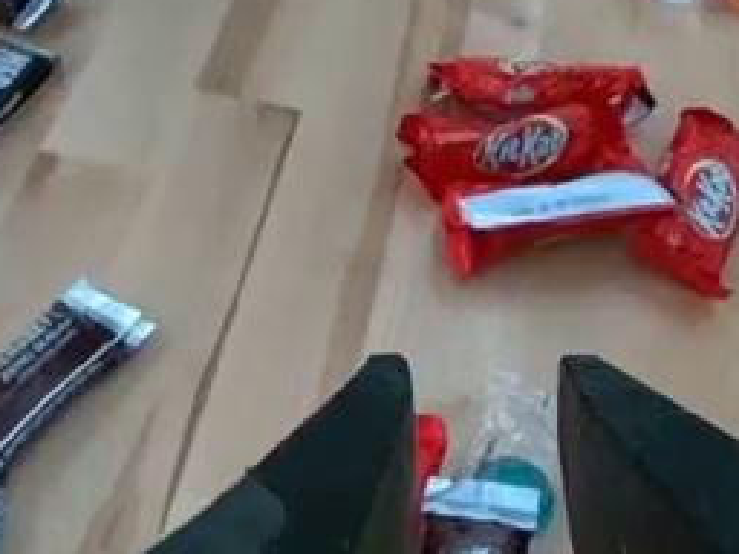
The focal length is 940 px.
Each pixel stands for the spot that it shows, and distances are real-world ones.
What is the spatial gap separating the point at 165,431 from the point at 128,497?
2.2 centimetres

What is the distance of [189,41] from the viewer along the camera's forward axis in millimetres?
376

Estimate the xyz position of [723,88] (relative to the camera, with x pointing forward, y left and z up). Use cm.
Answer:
(38.3, -14.8, 7.9)

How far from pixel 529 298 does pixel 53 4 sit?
228 millimetres

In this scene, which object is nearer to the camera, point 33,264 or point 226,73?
point 33,264

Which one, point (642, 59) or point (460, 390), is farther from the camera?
point (642, 59)

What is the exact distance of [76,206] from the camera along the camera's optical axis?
0.328 metres

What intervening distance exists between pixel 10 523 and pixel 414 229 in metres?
0.158

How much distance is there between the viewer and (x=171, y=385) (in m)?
0.294

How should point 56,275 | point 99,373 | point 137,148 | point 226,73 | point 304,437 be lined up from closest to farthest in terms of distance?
1. point 304,437
2. point 99,373
3. point 56,275
4. point 137,148
5. point 226,73

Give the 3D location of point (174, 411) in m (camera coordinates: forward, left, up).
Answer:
(0.289, 0.059, -0.040)

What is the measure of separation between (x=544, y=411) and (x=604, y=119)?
114mm

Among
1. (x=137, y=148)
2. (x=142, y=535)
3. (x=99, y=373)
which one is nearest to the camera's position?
(x=142, y=535)

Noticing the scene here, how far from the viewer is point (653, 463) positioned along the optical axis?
0.253ft

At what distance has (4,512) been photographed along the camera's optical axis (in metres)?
0.268

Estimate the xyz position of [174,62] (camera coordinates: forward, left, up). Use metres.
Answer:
(0.369, 0.077, 0.085)

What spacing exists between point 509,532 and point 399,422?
181 millimetres

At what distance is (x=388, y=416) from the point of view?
3.43 inches

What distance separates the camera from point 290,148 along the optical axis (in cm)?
34.9

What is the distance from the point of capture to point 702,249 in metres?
0.321

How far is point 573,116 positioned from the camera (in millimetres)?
333

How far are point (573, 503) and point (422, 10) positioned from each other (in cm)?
32.7

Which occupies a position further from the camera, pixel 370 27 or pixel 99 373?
pixel 370 27
